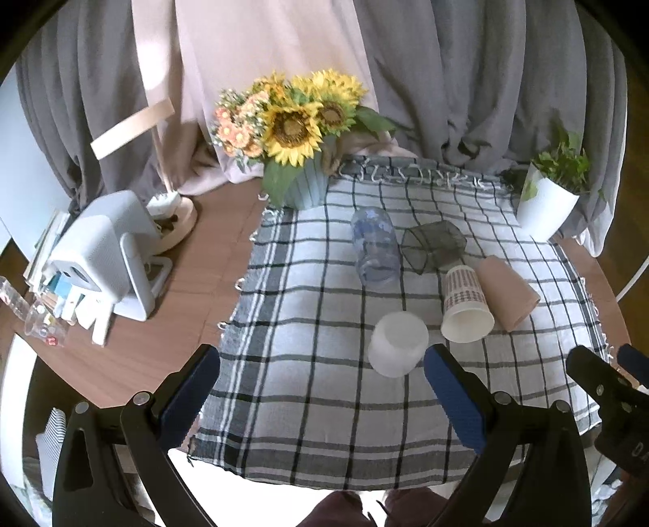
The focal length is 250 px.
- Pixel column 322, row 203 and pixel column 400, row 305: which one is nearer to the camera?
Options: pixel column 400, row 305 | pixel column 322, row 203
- pixel column 400, row 305
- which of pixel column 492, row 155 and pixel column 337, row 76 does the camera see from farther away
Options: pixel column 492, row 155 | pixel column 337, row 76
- pixel column 492, row 155
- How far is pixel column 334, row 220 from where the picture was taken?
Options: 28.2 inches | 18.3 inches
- 18.3 inches
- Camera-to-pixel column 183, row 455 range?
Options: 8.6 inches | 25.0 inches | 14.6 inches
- 8.6 inches
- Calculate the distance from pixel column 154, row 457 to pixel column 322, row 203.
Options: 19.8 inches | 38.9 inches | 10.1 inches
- 19.8 inches
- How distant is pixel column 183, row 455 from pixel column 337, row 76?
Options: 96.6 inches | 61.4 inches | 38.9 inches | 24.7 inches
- 24.7 inches
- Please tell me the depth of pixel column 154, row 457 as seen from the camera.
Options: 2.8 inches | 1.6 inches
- 1.6 inches
